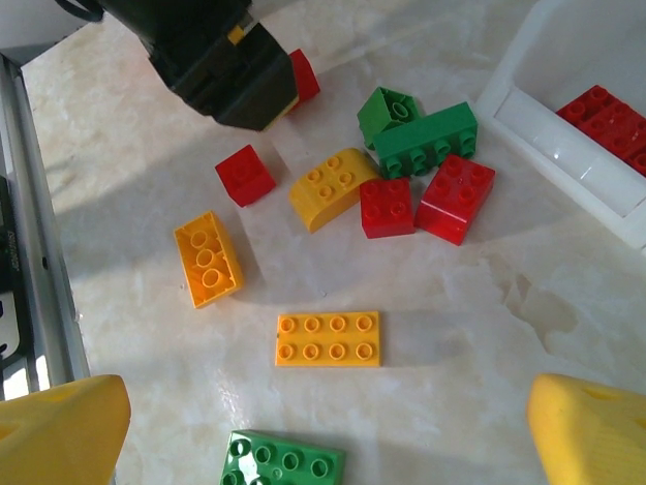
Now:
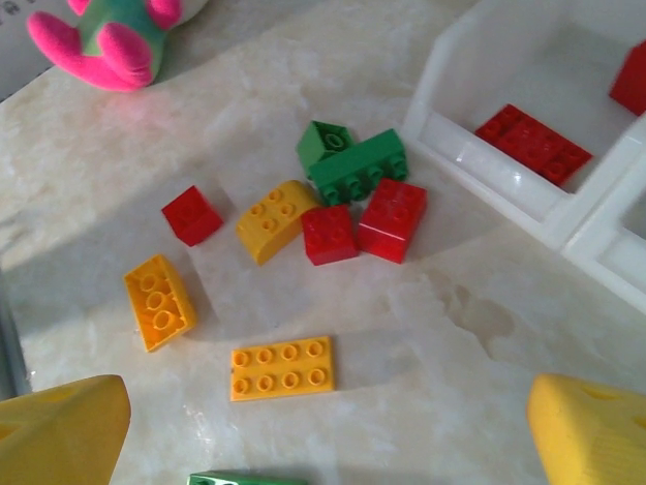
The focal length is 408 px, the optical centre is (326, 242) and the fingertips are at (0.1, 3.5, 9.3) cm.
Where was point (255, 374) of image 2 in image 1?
[301, 342]
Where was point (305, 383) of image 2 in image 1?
[352, 355]
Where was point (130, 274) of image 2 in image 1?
[181, 229]
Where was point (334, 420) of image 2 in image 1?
[378, 395]
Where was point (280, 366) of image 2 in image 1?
[327, 336]
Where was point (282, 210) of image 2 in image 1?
[340, 178]
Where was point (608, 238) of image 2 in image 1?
out of view
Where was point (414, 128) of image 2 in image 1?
[491, 104]
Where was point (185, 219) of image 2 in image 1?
[238, 179]
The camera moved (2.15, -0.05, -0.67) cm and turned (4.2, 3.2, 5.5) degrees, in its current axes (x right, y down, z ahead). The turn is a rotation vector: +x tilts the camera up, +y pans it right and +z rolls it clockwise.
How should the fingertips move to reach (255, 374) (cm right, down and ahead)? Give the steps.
In image 1: (301, 342)
Lens distortion: small
With the camera's turn undone = (301, 342) rotated by (-4.2, -3.2, -5.5) degrees = (289, 378)
Parallax in x = 289 - 255 = 34 px
Pixels from centre = 289 - 326 = -37 px
Depth = (focal length × move right - pixels from centre × move ahead) / parallax = (408 × 2.15 - (-37) × (-0.67)) / 34 = (877.2 - 24.79) / 34 = 852.41 / 34 = 25.1 cm
Right of the camera = (x - centre x) × depth / focal length = (255 - 326) × 25.1 / 408 = -4.4 cm
Down from the camera = (y - centre y) × depth / focal length = (374 - 242) × 25.1 / 408 = 8.1 cm
From the fingertips = (right, down, depth) - fingertips = (-4.4, 8.1, 25.1) - (0.1, 3.5, 9.3) = (-4.5, 4.6, 15.8) cm
Between the fingers? no
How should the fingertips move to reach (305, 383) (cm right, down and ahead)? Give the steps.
In image 1: (352, 355)
Lens distortion: small
With the camera's turn undone = (352, 355) rotated by (-4.2, -3.2, -5.5) degrees = (342, 386)
Parallax in x = 342 - 305 = 37 px
Pixels from centre = 342 - 326 = 16 px
Depth = (focal length × move right - pixels from centre × move ahead) / parallax = (408 × 2.15 - 16 × (-0.67)) / 37 = (877.2 - (-10.72)) / 37 = 887.92 / 37 = 24.0 cm
Right of the camera = (x - centre x) × depth / focal length = (305 - 326) × 24.0 / 408 = -1.2 cm
Down from the camera = (y - centre y) × depth / focal length = (383 - 242) × 24.0 / 408 = 8.3 cm
From the fingertips = (right, down, depth) - fingertips = (-1.2, 8.3, 24.0) - (0.1, 3.5, 9.3) = (-1.3, 4.8, 14.7) cm
Between the fingers? no
